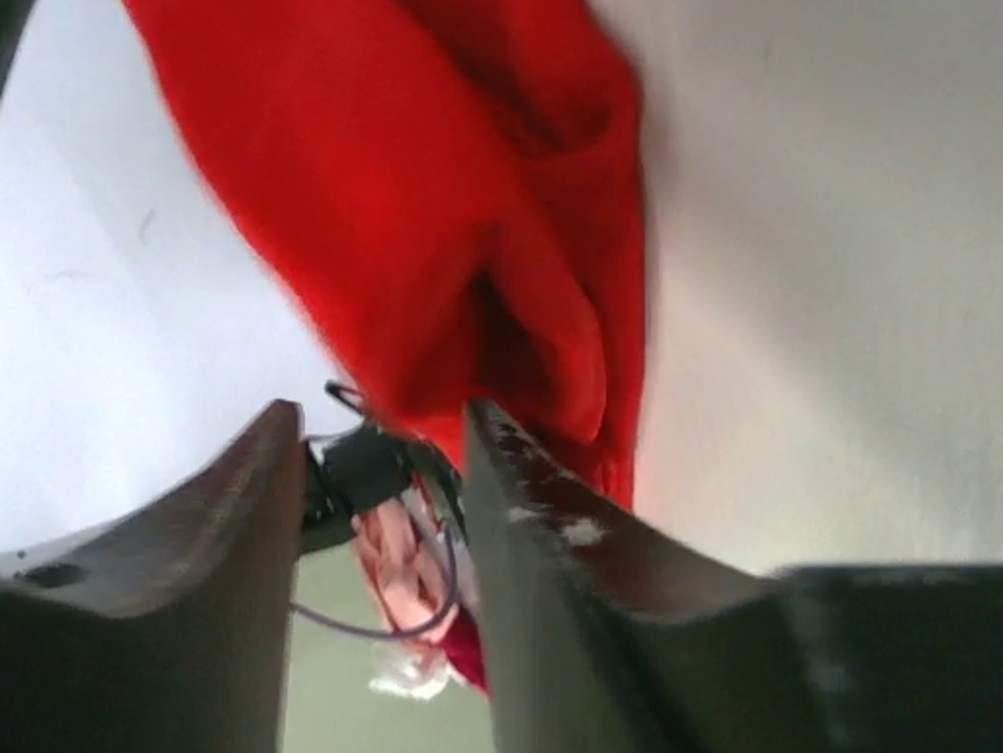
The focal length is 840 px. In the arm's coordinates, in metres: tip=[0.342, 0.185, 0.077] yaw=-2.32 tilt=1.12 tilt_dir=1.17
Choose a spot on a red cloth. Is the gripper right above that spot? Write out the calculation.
Red cloth: pixel (399, 90)
Going straight down, the gripper lands at: (545, 330)
Offset right in the image ≈ -0.055 m
Offset up in the image ≈ 0.006 m
Image right, in the arm's axes = (cos(yaw), sin(yaw)) = (cos(-2.32), sin(-2.32)) = (-0.681, -0.732)
Image up, in the arm's axes = (-sin(yaw), cos(yaw)) = (0.732, -0.681)
Move = offset right · image right + offset up · image up = -0.055 · (-0.681, -0.732) + 0.006 · (0.732, -0.681) = (0.042, 0.036) m
Goal = tip + move = (0.342, 0.185) + (0.042, 0.036) = (0.384, 0.221) m
Length of the move = √(0.042² + 0.036²) = 0.055 m
Lined up (within 0.02 m)? 0.055 ≥ 0.02, so no
